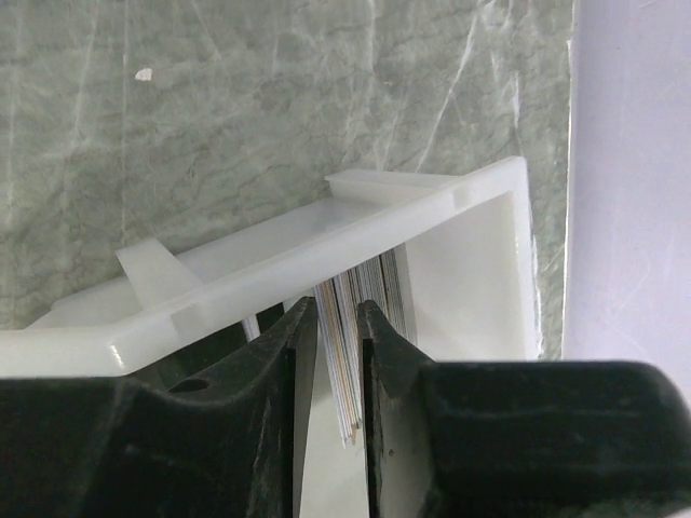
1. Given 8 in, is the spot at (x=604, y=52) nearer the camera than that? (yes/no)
No
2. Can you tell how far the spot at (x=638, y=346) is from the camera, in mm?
361 mm
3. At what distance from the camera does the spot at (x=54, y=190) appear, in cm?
14.0 cm
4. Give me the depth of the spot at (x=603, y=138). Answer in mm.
333 mm
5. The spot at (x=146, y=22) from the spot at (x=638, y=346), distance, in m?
0.415 m
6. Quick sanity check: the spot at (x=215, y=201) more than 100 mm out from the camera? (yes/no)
Yes
